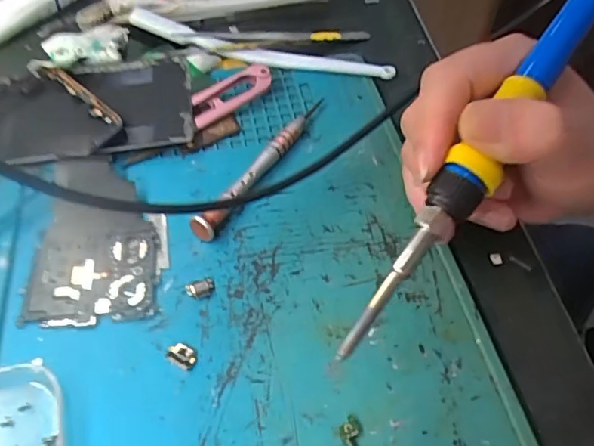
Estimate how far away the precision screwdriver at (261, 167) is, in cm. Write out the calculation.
Edge pixels: (191, 230), (321, 103)
Real size across the view ≈ 9.8 cm
Size in the image = √((321 − 191)² + (230 − 103)²) = 182 px
Focal length ≈ 550 px
Depth = focal length × real size ÷ size in the image = 550 × 9.8 ÷ 182 = 29.6 cm
